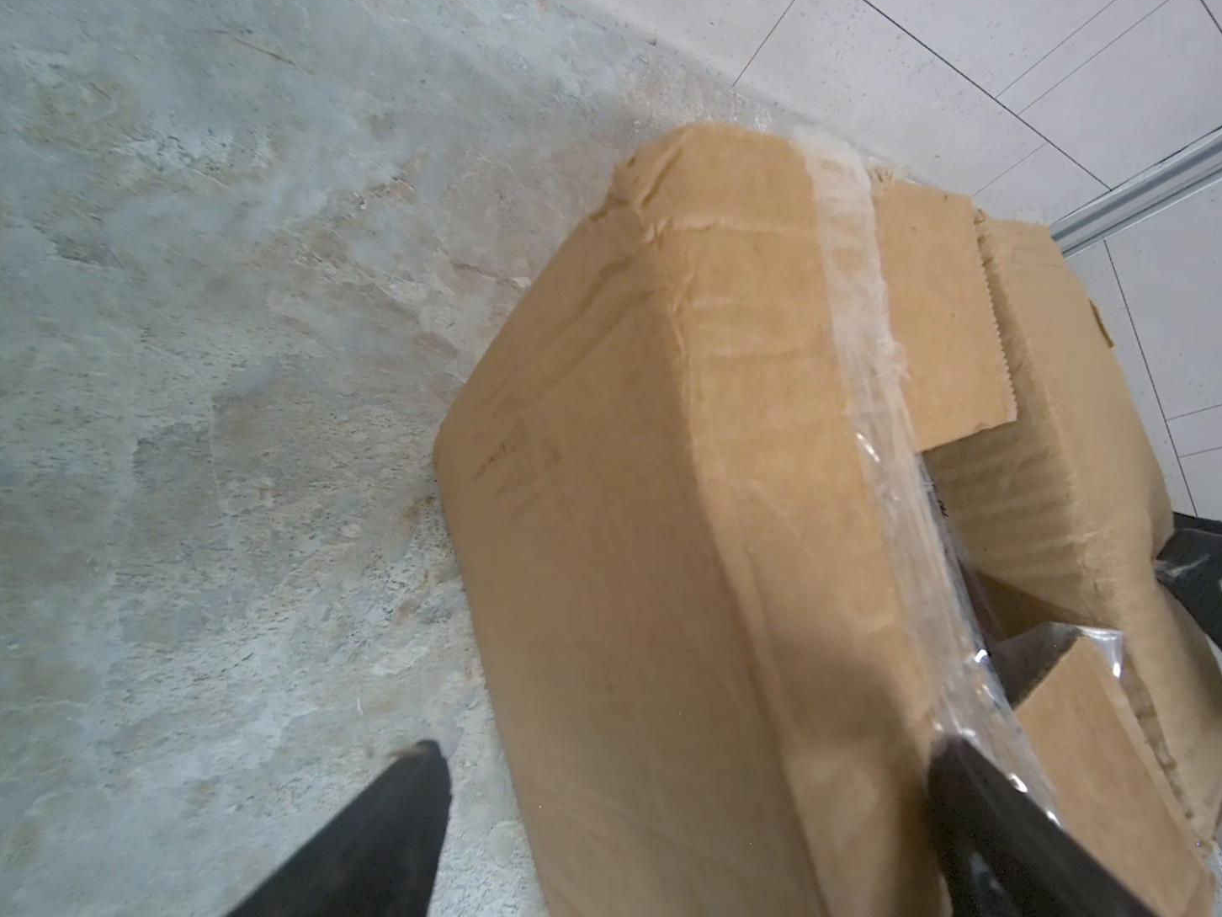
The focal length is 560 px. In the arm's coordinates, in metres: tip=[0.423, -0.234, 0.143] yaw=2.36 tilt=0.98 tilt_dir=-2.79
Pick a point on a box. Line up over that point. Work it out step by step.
Box: at (715, 694)
Going straight down, the gripper lands at: (681, 771)
Gap right in the picture ≈ -0.001 m
Gap up in the picture ≈ 0.011 m
Picture right, in the arm's axes = (cos(yaw), sin(yaw)) = (cos(2.36), sin(2.36)) = (-0.710, 0.704)
Picture up, in the arm's axes = (-sin(yaw), cos(yaw)) = (-0.704, -0.710)
Move = gap right * picture right + gap up * picture up = -0.001 * (-0.710, 0.704) + 0.011 * (-0.704, -0.710) = (-0.007, -0.009) m
Target = tip + move = (0.423, -0.234) + (-0.007, -0.009) = (0.416, -0.243) m
Distance to move = sqrt((-0.007)^2 + (-0.009)^2) = 0.011 m
Lined up before moving (within 0.02 m)? 0.011 < 0.02, so yes
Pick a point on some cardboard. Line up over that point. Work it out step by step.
Cardboard: at (1052, 493)
Going straight down, the gripper lands at: (681, 771)
Gap right in the picture ≈ 0.115 m
Gap up in the picture ≈ 0.060 m
Picture right, in the arm's axes = (cos(yaw), sin(yaw)) = (cos(2.36), sin(2.36)) = (-0.710, 0.704)
Picture up, in the arm's axes = (-sin(yaw), cos(yaw)) = (-0.704, -0.710)
Move = gap right * picture right + gap up * picture up = 0.115 * (-0.710, 0.704) + 0.060 * (-0.704, -0.710) = (-0.124, 0.038) m
Target = tip + move = (0.423, -0.234) + (-0.124, 0.038) = (0.299, -0.196) m
Distance to move = sqrt((-0.124)^2 + 0.038^2) = 0.130 m
Lined up before moving (within 0.02 m)? 0.130 >= 0.02, so no
